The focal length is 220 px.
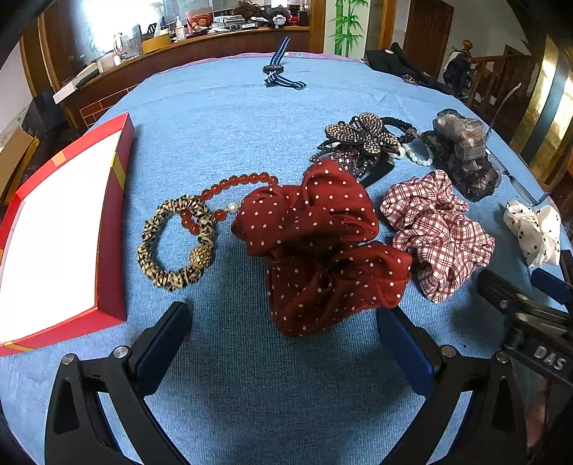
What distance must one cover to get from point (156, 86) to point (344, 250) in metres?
0.545

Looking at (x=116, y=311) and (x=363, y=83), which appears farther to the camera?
(x=363, y=83)

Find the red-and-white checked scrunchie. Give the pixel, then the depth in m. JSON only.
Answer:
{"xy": [439, 233], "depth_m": 0.102}

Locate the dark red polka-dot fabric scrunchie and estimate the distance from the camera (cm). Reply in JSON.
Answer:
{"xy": [319, 247], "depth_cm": 9.8}

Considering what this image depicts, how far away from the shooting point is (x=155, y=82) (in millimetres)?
395

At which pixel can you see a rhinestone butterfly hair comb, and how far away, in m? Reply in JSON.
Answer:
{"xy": [359, 139], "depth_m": 0.127}

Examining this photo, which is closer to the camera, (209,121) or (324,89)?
(209,121)

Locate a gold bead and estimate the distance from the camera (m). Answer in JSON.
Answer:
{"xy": [201, 257], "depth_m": 0.121}

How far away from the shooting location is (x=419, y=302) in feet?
0.369

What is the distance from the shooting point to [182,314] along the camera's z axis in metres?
0.097

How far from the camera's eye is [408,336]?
0.073m

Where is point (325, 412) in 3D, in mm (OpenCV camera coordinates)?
(19, 88, 81)

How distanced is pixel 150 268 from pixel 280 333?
0.085 metres

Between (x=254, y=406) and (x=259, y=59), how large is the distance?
0.627 metres

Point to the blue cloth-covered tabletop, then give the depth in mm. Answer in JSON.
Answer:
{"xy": [222, 121], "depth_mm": 229}

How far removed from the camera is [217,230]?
0.464ft

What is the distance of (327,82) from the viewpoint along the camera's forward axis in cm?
32.3

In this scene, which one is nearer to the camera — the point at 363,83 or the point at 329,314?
the point at 329,314

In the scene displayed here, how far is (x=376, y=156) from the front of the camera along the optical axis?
12.3 cm

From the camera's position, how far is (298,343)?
103 mm

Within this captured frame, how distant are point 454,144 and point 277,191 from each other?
0.582ft

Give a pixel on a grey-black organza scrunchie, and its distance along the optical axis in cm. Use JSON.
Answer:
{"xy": [464, 152], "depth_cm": 13.7}

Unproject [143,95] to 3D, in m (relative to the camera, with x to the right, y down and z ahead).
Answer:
(-0.316, -0.309, 0.345)
